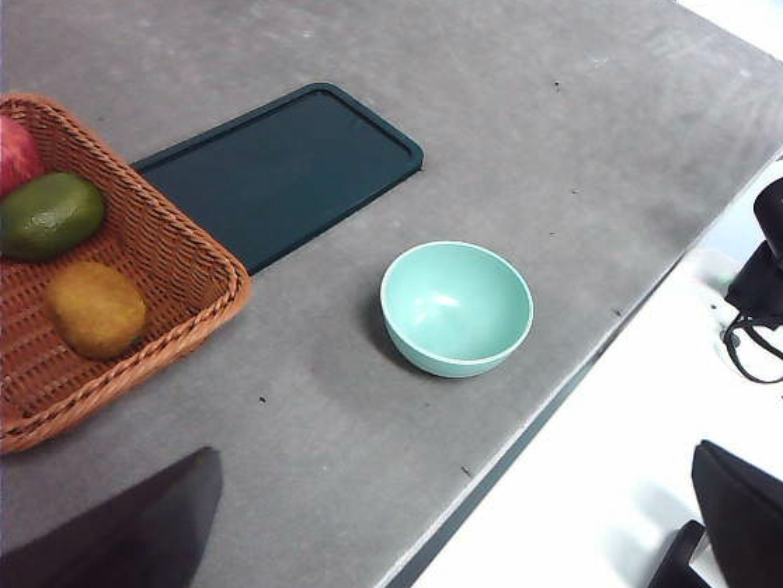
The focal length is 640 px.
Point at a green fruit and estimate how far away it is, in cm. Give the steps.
Location: (58, 209)
Edges: (52, 173), (52, 257)
Span in pixels = 257 − 173 = 84 px
Actual span ≈ 6.3 cm
Depth = focal length × actual span ÷ span in pixels = 640 × 6.3 ÷ 84 = 48.0 cm
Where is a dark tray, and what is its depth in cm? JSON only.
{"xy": [267, 180], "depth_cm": 60.4}
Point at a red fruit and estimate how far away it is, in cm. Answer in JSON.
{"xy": [20, 159], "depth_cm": 47.4}
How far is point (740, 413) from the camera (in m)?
0.548
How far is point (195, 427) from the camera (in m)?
0.446
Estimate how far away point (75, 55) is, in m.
0.662
